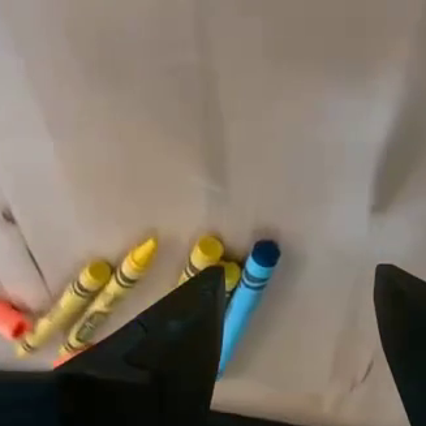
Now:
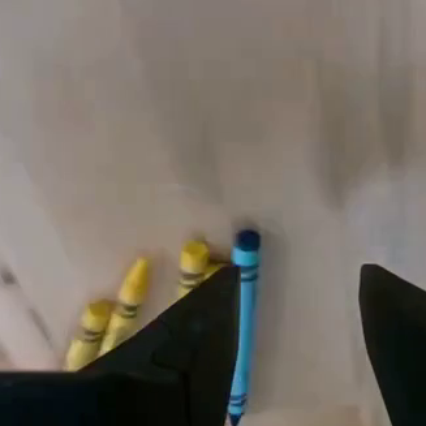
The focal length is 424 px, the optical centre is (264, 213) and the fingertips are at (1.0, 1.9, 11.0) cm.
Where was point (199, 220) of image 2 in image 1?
[218, 218]
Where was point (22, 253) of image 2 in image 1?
[30, 200]
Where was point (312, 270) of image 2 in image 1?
[323, 287]
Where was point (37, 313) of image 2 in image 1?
[34, 256]
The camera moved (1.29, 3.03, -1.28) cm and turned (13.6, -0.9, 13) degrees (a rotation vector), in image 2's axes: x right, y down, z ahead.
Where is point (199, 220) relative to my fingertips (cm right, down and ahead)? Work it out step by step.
In image 1: (218, 218)
Lens distortion: small
Without the rotation = (218, 218) rotated by (-13.6, 0.9, -13) degrees = (237, 330)
Parallax in y = 330 - 220 = 110 px
Pixels from centre = 330 - 213 = 117 px
Depth = (focal length * move down - pixels from centre * move ahead) / parallax = (424 * 3.03 - 117 * (-1.28)) / 110 = (1284.72 - (-149.76)) / 110 = 1434.48 / 110 = 13.0 cm
Right of the camera = (x - centre x) * depth / focal length = (199 - 264) * 13.0 / 424 = -2.0 cm
Down from the camera = (y - centre y) * depth / focal length = (220 - 213) * 13.0 / 424 = 0.2 cm
From the fingertips = (right, down, depth) - fingertips = (-2.0, 0.2, 13.0) - (1.0, 1.9, 11.0) = (-3.0, -1.7, 2.0) cm
Between the fingers? no
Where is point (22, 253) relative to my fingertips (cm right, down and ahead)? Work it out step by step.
In image 1: (30, 200)
Lens distortion: small
Without the rotation = (30, 200) rotated by (-13.6, 0.9, -13) degrees = (45, 355)
Parallax in y = 355 - 253 = 102 px
Pixels from centre = 355 - 213 = 142 px
Depth = (focal length * move down - pixels from centre * move ahead) / parallax = (424 * 3.03 - 142 * (-1.28)) / 102 = (1284.72 - (-181.76)) / 102 = 1466.48 / 102 = 14.4 cm
Right of the camera = (x - centre x) * depth / focal length = (22 - 264) * 14.4 / 424 = -8.2 cm
Down from the camera = (y - centre y) * depth / focal length = (253 - 213) * 14.4 / 424 = 1.4 cm
From the fingertips = (right, down, depth) - fingertips = (-8.2, 1.4, 14.4) - (1.0, 1.9, 11.0) = (-9.2, -0.5, 3.4) cm
Between the fingers? no
